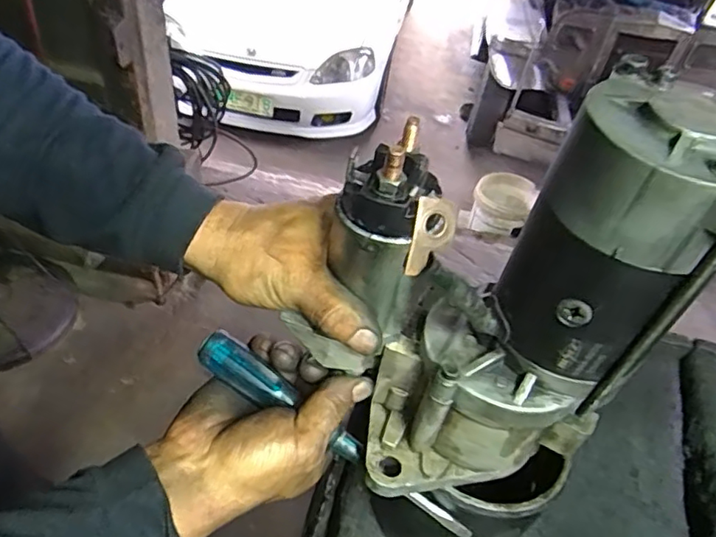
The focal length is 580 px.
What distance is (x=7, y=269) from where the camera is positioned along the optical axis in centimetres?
140.2

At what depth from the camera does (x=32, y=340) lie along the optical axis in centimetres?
131.3

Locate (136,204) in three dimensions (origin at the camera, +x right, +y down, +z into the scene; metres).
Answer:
(-0.125, -0.036, 0.318)

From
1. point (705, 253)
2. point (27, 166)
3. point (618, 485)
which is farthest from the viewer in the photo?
point (618, 485)

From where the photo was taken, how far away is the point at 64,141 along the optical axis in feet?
1.019

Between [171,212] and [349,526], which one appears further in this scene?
[349,526]

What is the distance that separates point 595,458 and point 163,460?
1.174 feet

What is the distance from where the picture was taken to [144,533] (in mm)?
283

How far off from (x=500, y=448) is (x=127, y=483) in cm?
20.5

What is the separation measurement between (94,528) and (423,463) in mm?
186

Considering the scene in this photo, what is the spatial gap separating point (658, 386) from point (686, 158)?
0.384m

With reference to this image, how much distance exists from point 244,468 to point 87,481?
0.279 ft

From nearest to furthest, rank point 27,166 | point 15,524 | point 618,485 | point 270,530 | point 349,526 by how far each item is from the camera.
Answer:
point 15,524 < point 27,166 < point 349,526 < point 618,485 < point 270,530

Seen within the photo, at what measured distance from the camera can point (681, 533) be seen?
448 millimetres

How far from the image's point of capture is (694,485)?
0.495 m

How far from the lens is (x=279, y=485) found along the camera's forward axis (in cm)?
31.6

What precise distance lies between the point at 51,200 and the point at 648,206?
291 millimetres

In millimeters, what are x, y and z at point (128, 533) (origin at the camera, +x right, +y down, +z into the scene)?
(-119, 138, 280)

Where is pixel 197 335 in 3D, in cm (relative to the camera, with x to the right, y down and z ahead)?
(-40.8, 17.1, 142.1)

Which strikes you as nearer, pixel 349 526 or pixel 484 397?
pixel 484 397

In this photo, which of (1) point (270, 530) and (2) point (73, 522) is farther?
(1) point (270, 530)

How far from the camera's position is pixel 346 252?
298mm

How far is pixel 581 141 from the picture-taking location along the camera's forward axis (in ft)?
0.796
